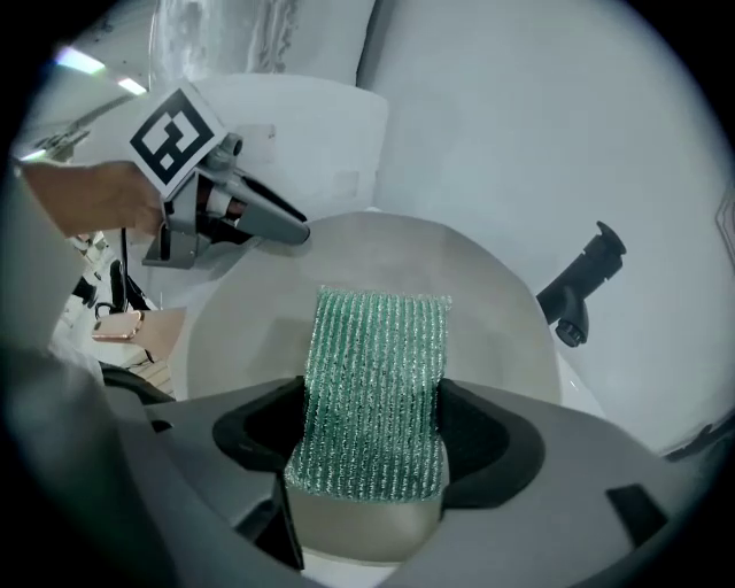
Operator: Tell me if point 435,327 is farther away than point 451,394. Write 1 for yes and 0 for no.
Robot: 1
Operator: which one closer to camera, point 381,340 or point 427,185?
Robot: point 381,340
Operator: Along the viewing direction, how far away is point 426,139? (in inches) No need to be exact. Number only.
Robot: 10
